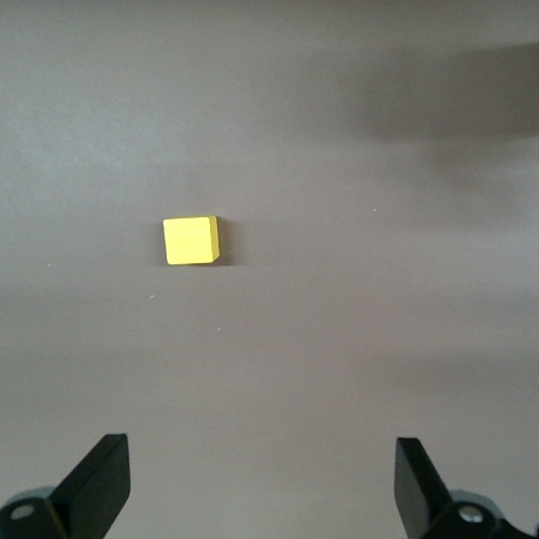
Find the depth of the yellow block near (190, 235).
[A] 19.1 inches
[B] 11.8 inches
A
the yellow block near (190, 235) how wide
[A] 4.0 inches
[B] 2.2 inches
[C] 1.1 inches
B
